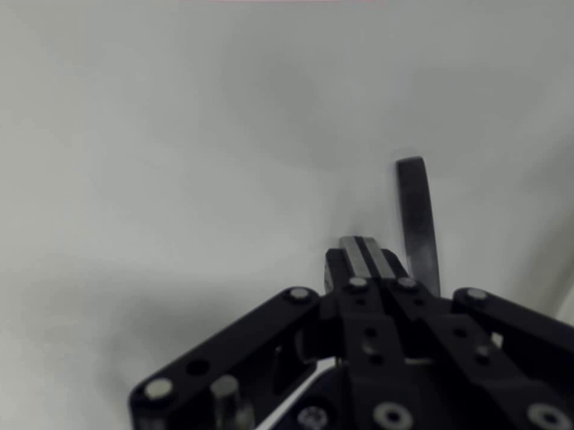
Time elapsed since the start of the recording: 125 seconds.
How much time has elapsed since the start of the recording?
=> The elapsed time is 125 seconds.
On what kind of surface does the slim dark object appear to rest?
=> On a pale, plain surface.
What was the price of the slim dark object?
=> The photo cannot show its price.
What's the camera depth reading for the slim dark utensil at 416,209 (inches)? Roughly is fine.
=> 6
Could you check if the point at 41,393 is closer to the camera than 5 inches? Write 1 for yes and 0 for no.
=> 0
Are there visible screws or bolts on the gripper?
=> Yes, there are several.
which one is more distant the point at 494,302 or the point at 263,55
=> point at 263,55
